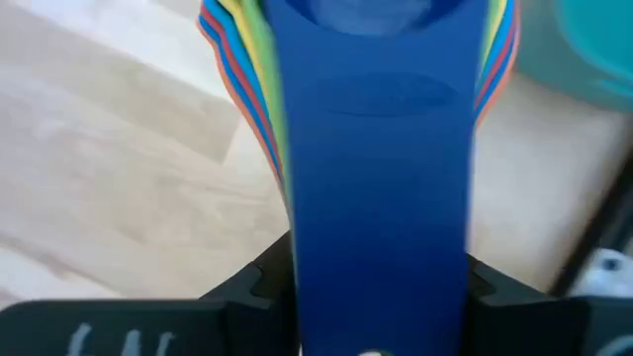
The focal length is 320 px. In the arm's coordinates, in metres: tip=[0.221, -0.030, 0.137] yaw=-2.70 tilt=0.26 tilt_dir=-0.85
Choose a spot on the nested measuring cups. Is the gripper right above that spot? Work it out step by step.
Nested measuring cups: pixel (376, 129)
Spot straight below the gripper: (349, 234)
Gap right in the picture: about 0.004 m
Gap up in the picture: about 0.034 m
Picture right, in the arm's axes = (cos(yaw), sin(yaw)) = (cos(-2.70), sin(-2.70)) = (-0.904, -0.427)
Picture up, in the arm's axes = (-sin(yaw), cos(yaw)) = (0.427, -0.904)
Move = gap right * picture right + gap up * picture up = 0.004 * (-0.904, -0.427) + 0.034 * (0.427, -0.904) = (0.011, -0.032) m
Goal = tip + move = (0.221, -0.030) + (0.011, -0.032) = (0.232, -0.062) m
Length of the move = sqrt(0.011^2 + (-0.032)^2) = 0.034 m
Lined up (within 0.02 m)? 0.034 >= 0.02, so no
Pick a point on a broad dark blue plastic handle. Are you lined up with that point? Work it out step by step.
Broad dark blue plastic handle: pixel (376, 157)
Spot straight below the gripper: (349, 234)
Gap right in the picture: about 0.004 m
Gap up in the picture: about 0.028 m
Picture right, in the arm's axes = (cos(yaw), sin(yaw)) = (cos(-2.70), sin(-2.70)) = (-0.904, -0.427)
Picture up, in the arm's axes = (-sin(yaw), cos(yaw)) = (0.427, -0.904)
Move = gap right * picture right + gap up * picture up = 0.004 * (-0.904, -0.427) + 0.028 * (0.427, -0.904) = (0.008, -0.027) m
Goal = tip + move = (0.221, -0.030) + (0.008, -0.027) = (0.229, -0.057) m
Length of the move = sqrt(0.008^2 + (-0.027)^2) = 0.028 m
Lined up (within 0.02 m)? 0.028 >= 0.02, so no
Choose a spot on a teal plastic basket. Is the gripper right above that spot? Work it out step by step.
Teal plastic basket: pixel (585, 49)
Spot straight below the gripper: (349, 234)
Gap right in the picture: about 0.124 m
Gap up in the picture: about 0.081 m
Picture right, in the arm's axes = (cos(yaw), sin(yaw)) = (cos(-2.70), sin(-2.70)) = (-0.904, -0.427)
Picture up, in the arm's axes = (-sin(yaw), cos(yaw)) = (0.427, -0.904)
Move = gap right * picture right + gap up * picture up = 0.124 * (-0.904, -0.427) + 0.081 * (0.427, -0.904) = (-0.078, -0.126) m
Goal = tip + move = (0.221, -0.030) + (-0.078, -0.126) = (0.143, -0.156) m
Length of the move = sqrt((-0.078)^2 + (-0.126)^2) = 0.148 m
Lined up (within 0.02 m)? 0.148 >= 0.02, so no
